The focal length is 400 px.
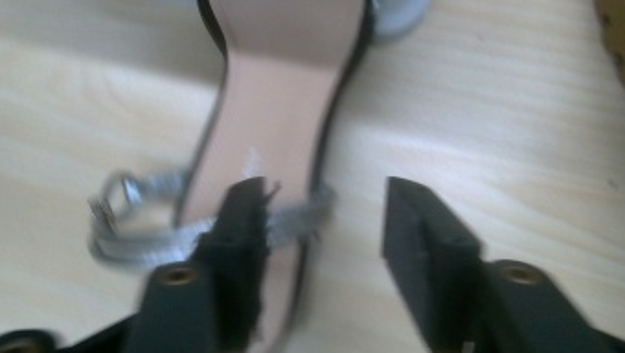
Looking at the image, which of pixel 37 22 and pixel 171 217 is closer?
pixel 171 217

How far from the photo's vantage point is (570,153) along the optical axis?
0.18 metres

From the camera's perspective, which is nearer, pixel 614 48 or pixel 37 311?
pixel 614 48

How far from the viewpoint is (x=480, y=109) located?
18.9cm

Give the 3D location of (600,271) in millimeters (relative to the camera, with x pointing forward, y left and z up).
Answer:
(176, -123, -41)

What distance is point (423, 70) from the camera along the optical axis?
19.3 centimetres

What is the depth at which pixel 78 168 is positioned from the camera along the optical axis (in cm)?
20.9

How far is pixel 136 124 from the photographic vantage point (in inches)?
8.17

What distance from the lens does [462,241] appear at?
0.08 metres

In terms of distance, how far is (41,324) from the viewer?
0.20 meters

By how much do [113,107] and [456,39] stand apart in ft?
0.59

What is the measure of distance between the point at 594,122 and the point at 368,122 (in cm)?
9.8

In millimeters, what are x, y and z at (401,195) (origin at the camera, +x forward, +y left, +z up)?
(96, -21, -5)

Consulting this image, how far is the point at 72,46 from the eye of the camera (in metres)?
0.22

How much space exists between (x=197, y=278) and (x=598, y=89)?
0.639 ft

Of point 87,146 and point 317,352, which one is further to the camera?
point 87,146

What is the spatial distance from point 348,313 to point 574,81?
0.479ft
